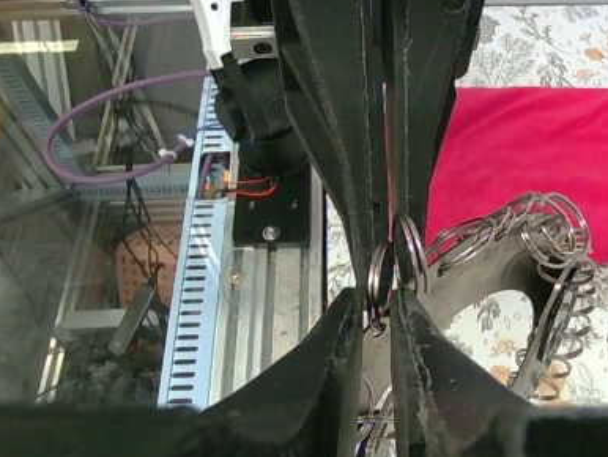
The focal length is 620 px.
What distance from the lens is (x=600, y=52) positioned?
66.7cm

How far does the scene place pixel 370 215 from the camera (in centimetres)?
15.1

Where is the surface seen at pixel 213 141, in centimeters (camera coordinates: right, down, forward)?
(-9.1, -8.9, 64.4)

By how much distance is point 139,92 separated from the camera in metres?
0.693

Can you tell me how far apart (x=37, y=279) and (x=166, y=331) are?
0.132 meters

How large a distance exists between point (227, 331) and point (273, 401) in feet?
1.499

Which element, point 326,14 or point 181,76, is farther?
point 181,76

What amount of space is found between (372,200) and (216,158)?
497 mm

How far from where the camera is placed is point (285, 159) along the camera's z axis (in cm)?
58.2

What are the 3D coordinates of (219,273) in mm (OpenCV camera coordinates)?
(-73, 40, 560)

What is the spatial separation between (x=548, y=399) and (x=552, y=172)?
8.55 inches

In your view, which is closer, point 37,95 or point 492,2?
point 37,95

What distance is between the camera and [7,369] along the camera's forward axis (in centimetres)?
53.1

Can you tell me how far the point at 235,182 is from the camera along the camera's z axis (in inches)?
24.09

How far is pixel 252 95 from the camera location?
49.0 cm

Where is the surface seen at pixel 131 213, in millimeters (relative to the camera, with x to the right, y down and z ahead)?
(-160, -14, 604)

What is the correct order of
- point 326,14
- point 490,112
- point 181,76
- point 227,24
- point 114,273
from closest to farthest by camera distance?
point 326,14 < point 227,24 < point 114,273 < point 490,112 < point 181,76

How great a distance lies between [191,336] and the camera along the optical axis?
1.745ft

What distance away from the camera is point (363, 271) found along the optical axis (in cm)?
15.7

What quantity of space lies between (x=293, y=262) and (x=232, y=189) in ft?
0.336

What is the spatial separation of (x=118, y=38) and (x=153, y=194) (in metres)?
0.239

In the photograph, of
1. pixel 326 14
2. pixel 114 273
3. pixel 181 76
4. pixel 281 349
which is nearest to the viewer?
pixel 326 14

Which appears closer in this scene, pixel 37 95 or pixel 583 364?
pixel 583 364
